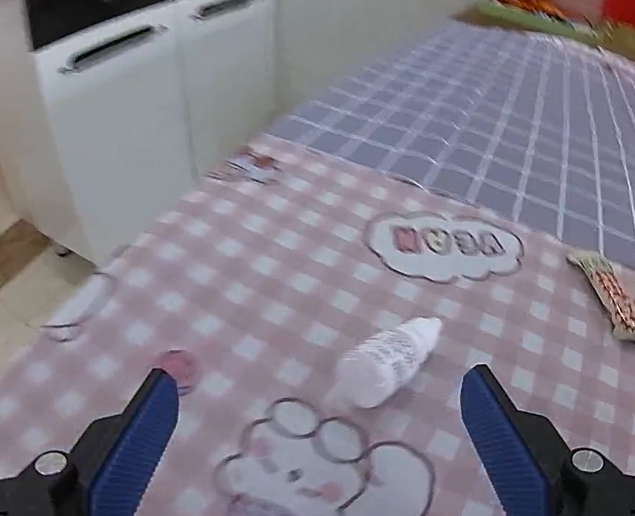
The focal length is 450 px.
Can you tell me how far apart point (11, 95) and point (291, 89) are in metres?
0.988

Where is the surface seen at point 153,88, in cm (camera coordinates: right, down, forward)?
(-43.1, -44.4, 105.2)

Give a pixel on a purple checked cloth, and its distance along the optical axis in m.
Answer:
[570,136], 0.391 m

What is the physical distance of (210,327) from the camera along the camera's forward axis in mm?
209

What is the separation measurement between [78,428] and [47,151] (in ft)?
3.118

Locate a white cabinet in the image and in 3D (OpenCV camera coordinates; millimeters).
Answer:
[143,56], at (-436, -502, 972)

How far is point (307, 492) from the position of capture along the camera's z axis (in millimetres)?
153

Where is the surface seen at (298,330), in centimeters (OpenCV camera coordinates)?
(-0.9, 3.4, 21.1)

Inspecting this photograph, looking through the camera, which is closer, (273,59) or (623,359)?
(623,359)

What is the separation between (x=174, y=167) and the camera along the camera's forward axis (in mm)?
1268

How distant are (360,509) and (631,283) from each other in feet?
0.743

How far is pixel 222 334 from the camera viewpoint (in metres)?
0.206

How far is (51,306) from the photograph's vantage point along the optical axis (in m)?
1.112

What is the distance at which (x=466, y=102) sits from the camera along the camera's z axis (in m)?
0.424

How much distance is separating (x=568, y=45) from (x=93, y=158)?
1.065 metres

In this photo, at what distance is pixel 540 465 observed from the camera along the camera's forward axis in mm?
72

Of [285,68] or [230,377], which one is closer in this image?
[230,377]

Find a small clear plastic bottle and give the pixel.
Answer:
[384,361]

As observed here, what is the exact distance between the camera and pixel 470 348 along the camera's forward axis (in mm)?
206

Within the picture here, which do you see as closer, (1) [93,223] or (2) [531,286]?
(2) [531,286]

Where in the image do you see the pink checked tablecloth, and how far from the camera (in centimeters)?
[245,281], 23.2 centimeters
